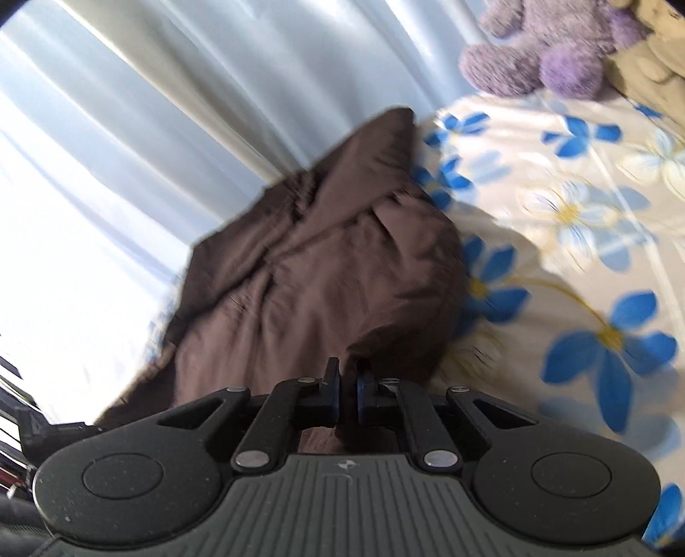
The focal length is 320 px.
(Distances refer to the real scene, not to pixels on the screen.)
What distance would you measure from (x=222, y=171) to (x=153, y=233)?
310mm

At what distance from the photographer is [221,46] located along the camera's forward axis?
49.7 centimetres

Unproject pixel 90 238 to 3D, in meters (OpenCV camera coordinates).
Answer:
(-0.821, -0.166, 0.794)

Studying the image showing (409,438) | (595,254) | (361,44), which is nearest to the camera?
(409,438)

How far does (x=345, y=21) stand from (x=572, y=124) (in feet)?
1.560

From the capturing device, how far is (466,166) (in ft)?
1.118

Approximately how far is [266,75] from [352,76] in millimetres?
182

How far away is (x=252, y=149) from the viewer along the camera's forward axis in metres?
0.691

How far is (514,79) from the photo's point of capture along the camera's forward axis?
0.332 m

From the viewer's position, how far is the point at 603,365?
0.141m

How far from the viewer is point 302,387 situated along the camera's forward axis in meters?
0.093

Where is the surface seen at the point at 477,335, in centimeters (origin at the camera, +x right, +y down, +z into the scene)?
(9.9, 3.4, 21.9)

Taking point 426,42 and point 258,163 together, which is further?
point 258,163

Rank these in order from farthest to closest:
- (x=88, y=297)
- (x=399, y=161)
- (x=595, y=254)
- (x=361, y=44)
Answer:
(x=88, y=297) → (x=361, y=44) → (x=399, y=161) → (x=595, y=254)

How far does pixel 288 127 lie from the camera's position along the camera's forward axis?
2.147 feet

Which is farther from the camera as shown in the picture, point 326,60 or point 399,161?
point 326,60

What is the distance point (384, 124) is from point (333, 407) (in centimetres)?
47.3

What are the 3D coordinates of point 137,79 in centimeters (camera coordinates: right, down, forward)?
(-48.2, -49.5, 51.5)

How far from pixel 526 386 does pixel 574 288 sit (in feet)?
0.258

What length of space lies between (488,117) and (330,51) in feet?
1.197

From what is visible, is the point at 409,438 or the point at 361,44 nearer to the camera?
the point at 409,438

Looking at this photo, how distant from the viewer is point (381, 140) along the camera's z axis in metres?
0.422

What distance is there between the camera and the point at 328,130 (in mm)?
658
